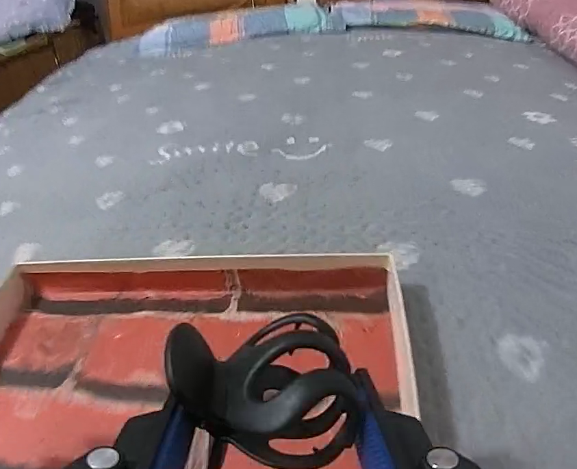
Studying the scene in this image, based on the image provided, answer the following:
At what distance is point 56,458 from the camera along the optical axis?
0.698 feet

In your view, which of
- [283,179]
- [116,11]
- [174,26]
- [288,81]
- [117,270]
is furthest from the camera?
[116,11]

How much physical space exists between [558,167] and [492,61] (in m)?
0.55

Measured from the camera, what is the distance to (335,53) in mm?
970

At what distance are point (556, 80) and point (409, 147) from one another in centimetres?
56.5

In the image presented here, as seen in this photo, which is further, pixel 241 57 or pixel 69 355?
pixel 241 57

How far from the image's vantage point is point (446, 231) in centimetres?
36.5

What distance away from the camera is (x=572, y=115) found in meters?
0.58

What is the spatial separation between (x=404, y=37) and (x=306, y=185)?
2.819ft

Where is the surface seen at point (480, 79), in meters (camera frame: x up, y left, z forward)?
(0.315, -0.384, 0.746)

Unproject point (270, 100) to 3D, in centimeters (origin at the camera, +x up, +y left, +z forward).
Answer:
(23.1, 2.9, 70.0)

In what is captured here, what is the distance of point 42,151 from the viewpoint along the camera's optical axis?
0.67 m

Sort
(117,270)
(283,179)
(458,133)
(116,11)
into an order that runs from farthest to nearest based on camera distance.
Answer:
(116,11), (458,133), (283,179), (117,270)

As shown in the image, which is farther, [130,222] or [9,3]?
[9,3]

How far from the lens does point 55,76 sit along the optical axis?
124.6 cm

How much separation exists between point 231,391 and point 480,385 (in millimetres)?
200

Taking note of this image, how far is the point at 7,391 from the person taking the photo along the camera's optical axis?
255 mm

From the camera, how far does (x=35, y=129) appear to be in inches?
31.27

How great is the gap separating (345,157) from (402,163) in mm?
68

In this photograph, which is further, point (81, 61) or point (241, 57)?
point (81, 61)

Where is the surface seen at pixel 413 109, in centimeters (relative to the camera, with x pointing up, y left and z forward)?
(19.5, -19.3, 61.6)

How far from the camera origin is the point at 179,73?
0.96 meters

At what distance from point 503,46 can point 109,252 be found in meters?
1.14
